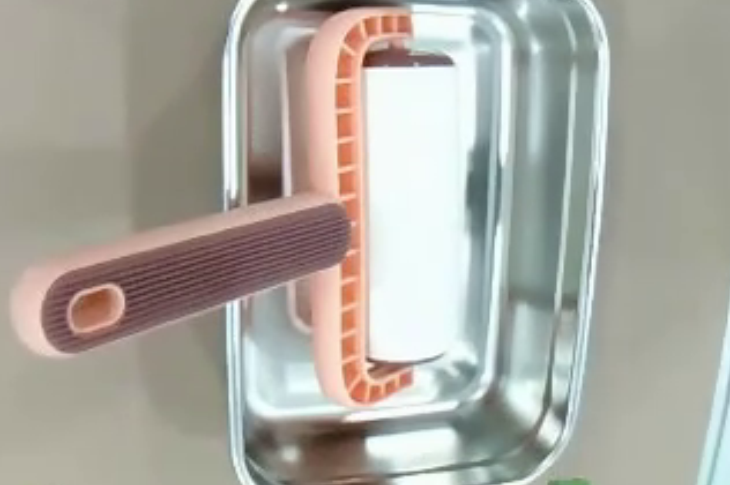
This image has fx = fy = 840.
**If the roller handle were pushed a little toward the left edge of the frame, would it get farther from the centre?**
Yes

**In a horizontally flipped print of this photo, which half, right or left, should you tell a friend to check for the roller handle?**
Right

